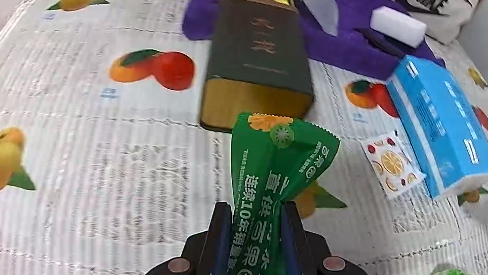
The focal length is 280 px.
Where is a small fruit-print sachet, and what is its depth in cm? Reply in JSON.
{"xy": [390, 165], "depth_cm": 25.6}
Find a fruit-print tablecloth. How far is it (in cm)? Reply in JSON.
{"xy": [52, 142], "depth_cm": 18.6}
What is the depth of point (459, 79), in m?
0.422
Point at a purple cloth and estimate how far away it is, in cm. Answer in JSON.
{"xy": [347, 22], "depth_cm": 38.6}
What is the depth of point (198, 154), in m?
0.215
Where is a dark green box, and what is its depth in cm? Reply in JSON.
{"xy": [259, 63], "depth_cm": 19.5}
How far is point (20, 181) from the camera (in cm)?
16.0
